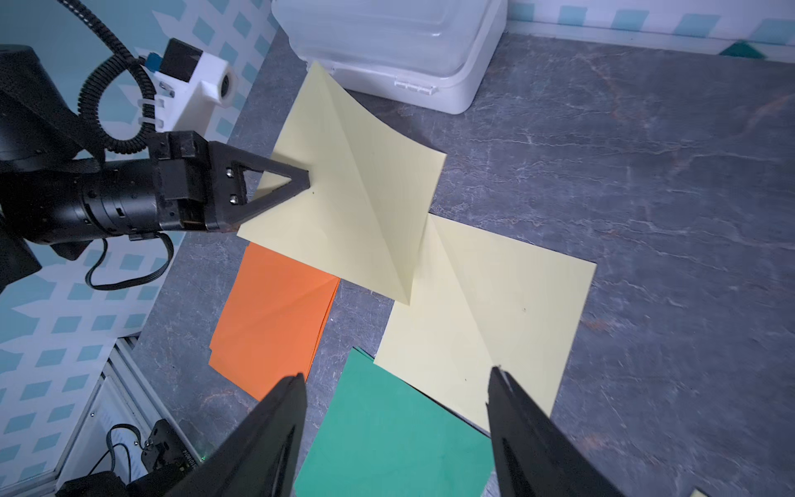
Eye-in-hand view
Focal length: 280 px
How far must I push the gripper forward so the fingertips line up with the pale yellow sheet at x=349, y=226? Around 18.5 centimeters.
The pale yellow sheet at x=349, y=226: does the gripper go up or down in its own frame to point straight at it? Down.
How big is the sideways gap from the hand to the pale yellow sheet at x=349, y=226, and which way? 4.3 centimeters left.
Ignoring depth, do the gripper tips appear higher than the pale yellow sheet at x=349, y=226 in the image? No.
